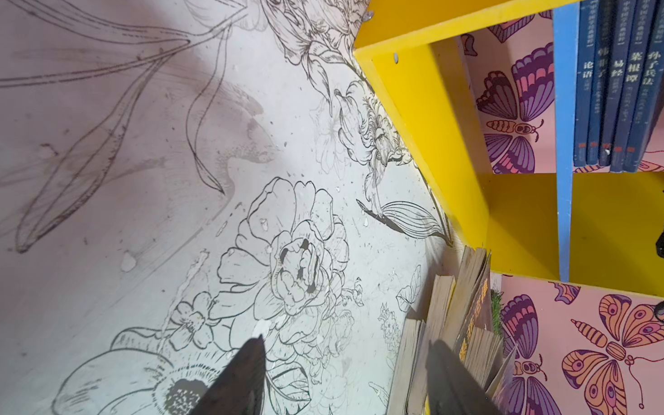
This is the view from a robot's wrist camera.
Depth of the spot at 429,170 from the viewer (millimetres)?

approx. 346 millimetres

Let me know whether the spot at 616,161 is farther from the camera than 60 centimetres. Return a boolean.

false

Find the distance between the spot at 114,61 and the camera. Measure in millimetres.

approx. 115 millimetres

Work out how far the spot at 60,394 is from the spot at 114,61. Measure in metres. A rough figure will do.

approx. 0.11 metres

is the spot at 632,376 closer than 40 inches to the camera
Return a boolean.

true

